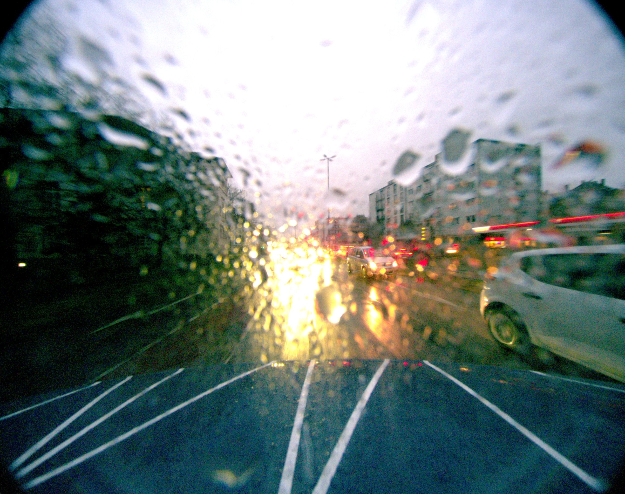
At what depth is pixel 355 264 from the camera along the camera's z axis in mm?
12310

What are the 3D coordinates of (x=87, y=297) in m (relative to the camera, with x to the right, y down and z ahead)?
(-8.47, 1.78, 8.22)

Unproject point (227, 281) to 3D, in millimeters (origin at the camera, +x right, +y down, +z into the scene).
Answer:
(-4846, 1770, 12296)

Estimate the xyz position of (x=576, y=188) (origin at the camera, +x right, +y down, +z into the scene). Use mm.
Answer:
(77327, -18056, 64662)

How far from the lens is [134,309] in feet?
22.4

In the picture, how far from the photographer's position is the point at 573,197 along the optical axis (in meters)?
63.5

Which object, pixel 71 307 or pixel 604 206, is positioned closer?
pixel 71 307

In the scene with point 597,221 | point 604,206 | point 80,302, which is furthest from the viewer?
point 604,206

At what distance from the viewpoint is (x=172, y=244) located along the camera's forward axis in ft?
75.8

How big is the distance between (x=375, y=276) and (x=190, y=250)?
24.0 metres

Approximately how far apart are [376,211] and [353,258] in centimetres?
5675

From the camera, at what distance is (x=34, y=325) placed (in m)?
5.13

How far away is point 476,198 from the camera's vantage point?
3531 cm

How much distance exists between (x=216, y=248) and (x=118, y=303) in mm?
20952

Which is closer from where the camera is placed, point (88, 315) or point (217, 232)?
point (88, 315)

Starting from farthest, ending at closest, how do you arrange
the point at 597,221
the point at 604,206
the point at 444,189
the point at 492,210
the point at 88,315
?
the point at 604,206 > the point at 444,189 > the point at 492,210 > the point at 597,221 > the point at 88,315

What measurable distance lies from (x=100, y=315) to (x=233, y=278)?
770cm

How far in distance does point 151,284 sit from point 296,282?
746 cm

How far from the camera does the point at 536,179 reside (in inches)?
1466

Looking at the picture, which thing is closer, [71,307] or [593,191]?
[71,307]

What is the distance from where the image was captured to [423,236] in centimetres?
3632

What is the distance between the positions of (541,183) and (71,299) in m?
56.6

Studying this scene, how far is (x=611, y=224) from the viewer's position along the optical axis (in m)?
24.9
